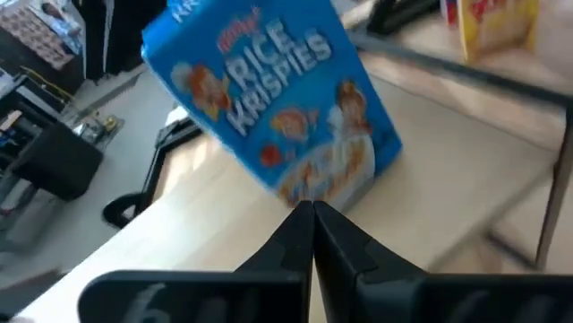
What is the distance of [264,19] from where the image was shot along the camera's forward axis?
0.372ft

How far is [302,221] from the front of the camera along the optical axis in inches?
3.37

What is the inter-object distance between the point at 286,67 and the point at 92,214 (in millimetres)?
3140

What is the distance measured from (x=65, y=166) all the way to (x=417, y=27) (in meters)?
3.55

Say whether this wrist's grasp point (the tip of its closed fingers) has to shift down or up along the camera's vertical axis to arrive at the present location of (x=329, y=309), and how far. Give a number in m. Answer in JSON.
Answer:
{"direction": "down", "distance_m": 0.022}

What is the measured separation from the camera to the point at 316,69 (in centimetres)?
12.9

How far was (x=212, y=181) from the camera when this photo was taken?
0.844 feet

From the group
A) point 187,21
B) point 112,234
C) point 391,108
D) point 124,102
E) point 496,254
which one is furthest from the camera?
point 124,102

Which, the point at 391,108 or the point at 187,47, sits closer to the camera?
the point at 187,47

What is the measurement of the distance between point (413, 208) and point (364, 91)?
0.216ft

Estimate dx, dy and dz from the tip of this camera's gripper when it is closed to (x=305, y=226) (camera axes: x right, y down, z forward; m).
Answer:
(-0.005, -0.001, -0.028)

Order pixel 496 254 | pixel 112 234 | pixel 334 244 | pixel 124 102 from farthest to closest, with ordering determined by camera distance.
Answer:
pixel 124 102, pixel 112 234, pixel 496 254, pixel 334 244

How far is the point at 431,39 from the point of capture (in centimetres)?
46.1

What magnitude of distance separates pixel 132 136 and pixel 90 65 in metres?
3.52

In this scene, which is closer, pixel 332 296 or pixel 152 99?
pixel 332 296

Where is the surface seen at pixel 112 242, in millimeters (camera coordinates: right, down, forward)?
(-168, 75, 274)

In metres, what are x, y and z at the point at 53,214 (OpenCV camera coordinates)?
(-2.545, 0.550, 3.102)

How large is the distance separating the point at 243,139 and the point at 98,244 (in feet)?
8.84

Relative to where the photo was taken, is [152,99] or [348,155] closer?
[348,155]

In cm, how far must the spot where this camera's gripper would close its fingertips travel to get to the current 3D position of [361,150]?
6.2

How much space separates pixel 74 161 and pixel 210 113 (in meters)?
3.70

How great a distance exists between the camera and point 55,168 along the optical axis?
289.3cm

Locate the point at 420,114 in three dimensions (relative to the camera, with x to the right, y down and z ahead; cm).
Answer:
(8.4, -3.2, 18.4)

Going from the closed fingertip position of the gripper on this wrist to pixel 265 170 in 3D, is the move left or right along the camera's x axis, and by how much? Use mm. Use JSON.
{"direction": "left", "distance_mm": 21}

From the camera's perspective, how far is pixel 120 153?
323.3 cm

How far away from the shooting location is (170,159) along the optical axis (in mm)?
644

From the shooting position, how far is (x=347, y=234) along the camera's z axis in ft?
0.25
